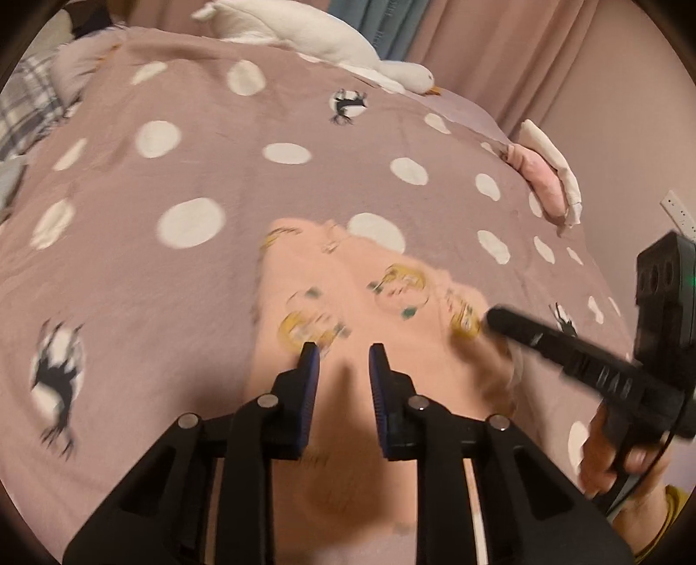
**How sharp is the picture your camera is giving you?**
It is somewhat soft and blurry, especially on the garment and the second gripper at the right.

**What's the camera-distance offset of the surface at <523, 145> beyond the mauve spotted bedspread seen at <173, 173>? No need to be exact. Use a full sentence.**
How much farther the surface at <523, 145> is than the mauve spotted bedspread seen at <173, 173> from the camera: 26 centimeters.

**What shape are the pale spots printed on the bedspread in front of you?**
They are round to oval.

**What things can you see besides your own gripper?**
Bedspread, peach garment, pillows, plaid cloth, curtains, white plush-like object, wall socket strip, another black gripper, and a person's hand

